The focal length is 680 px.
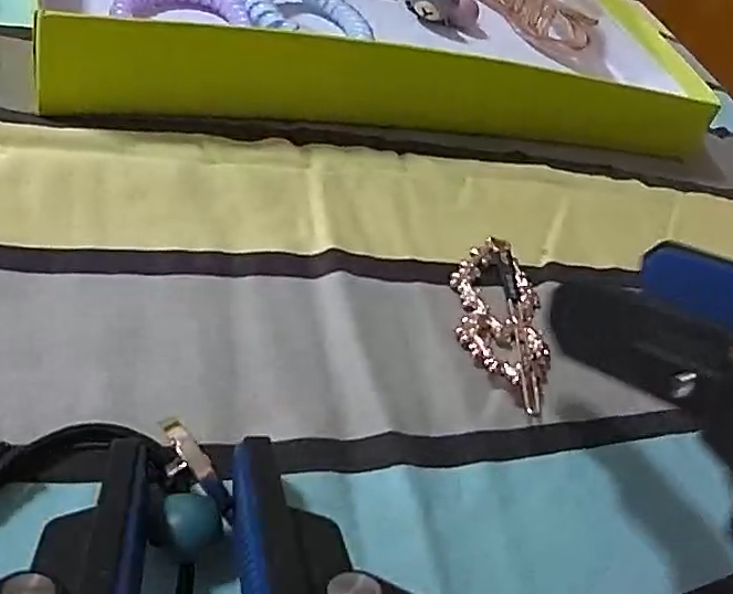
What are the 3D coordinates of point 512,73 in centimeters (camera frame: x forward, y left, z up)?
(21.3, -5.1, 7.2)

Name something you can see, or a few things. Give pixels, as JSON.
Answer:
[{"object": "dark hair tie", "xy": [20, 518]}]

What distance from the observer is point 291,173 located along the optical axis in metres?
0.189

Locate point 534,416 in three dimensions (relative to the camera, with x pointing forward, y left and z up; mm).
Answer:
(166, -43, -29)

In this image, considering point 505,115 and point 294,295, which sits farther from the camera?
point 505,115

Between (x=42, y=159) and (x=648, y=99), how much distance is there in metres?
0.219

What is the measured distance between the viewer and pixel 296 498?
13.0 centimetres

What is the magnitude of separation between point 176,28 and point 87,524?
5.04 inches

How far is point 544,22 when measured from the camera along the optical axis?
28.9 cm

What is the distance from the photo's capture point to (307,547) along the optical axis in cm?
9.1

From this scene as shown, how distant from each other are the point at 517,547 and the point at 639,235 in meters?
0.137

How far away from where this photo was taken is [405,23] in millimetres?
270

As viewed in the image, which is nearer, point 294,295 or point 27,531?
point 27,531

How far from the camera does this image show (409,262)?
18.3 centimetres

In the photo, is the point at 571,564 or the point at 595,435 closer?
the point at 571,564

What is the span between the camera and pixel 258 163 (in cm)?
18.8

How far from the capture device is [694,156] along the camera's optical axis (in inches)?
11.74
